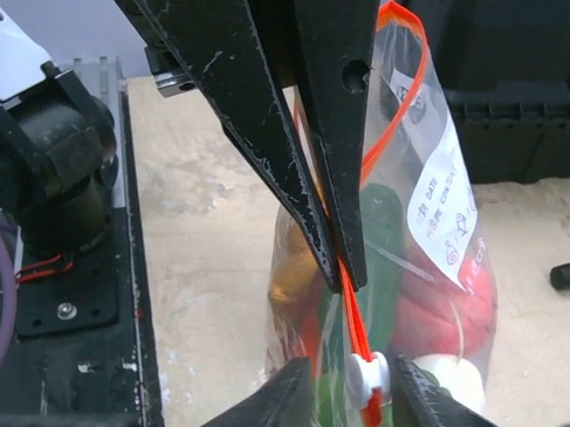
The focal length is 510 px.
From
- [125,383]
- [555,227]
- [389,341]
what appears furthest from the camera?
[555,227]

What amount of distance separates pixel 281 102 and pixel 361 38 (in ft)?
0.088

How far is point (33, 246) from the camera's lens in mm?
439

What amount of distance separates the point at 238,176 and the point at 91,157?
0.583 feet

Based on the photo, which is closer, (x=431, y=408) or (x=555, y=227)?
(x=431, y=408)

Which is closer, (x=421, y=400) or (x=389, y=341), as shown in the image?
(x=421, y=400)

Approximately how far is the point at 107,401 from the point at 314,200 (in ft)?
0.943

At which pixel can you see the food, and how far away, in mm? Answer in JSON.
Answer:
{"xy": [444, 305], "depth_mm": 229}

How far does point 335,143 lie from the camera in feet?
0.470

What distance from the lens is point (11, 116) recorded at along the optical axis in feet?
1.149

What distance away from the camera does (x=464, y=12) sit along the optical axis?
15.77 inches

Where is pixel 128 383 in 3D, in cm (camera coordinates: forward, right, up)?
(38.2, -11.3, -12.4)

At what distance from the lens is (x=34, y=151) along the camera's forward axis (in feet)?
1.166

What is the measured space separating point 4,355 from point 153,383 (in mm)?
97

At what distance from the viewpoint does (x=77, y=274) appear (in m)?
0.438

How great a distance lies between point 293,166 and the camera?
146mm

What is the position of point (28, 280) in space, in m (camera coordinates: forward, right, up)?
(0.433, -0.202, -0.054)

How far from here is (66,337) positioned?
40.5 cm
